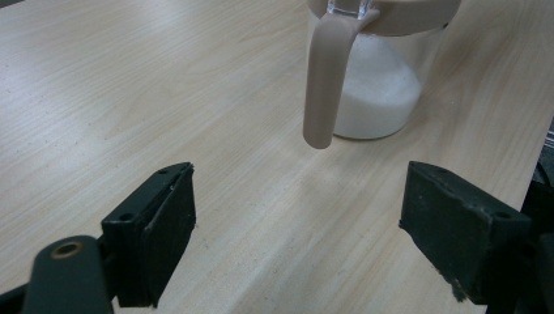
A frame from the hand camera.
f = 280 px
Question: Find the depth of the jar at (x=382, y=72).
(A) 15 centimeters
(B) 32 centimeters
Answer: (A) 15 centimeters

Question: Find the depth of the beige lid clasp at (x=323, y=84).
(A) 56 centimeters
(B) 27 centimeters
(C) 13 centimeters
Answer: (C) 13 centimeters

Question: Find the depth of the surface at (x=284, y=55).
(A) 54 centimeters
(B) 110 centimeters
(C) 27 centimeters
Answer: (C) 27 centimeters

Question: Find the depth of the surface at (x=267, y=291).
(A) 19 centimeters
(B) 14 centimeters
Answer: (B) 14 centimeters

